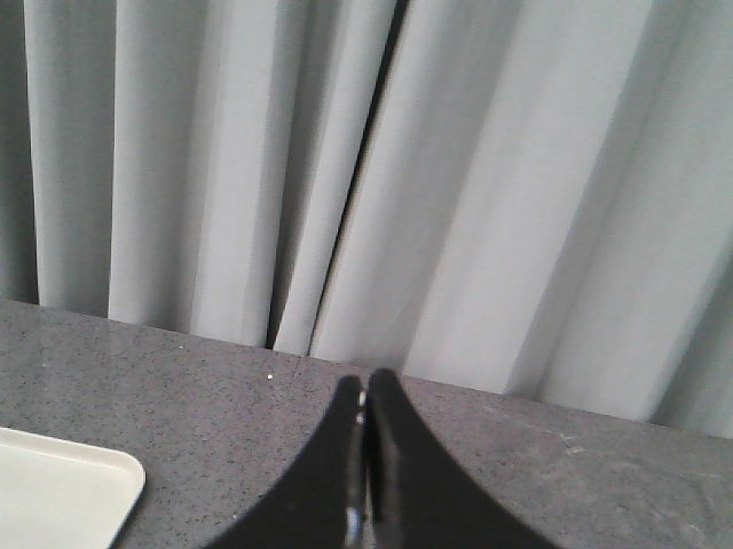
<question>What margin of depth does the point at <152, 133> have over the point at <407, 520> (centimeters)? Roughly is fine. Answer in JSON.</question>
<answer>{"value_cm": 52}</answer>
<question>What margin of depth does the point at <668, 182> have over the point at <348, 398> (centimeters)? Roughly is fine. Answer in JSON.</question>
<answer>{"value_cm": 50}</answer>
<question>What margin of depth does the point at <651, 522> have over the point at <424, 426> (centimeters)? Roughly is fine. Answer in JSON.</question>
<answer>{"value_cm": 44}</answer>
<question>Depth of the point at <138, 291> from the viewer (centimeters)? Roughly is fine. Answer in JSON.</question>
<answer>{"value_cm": 66}</answer>
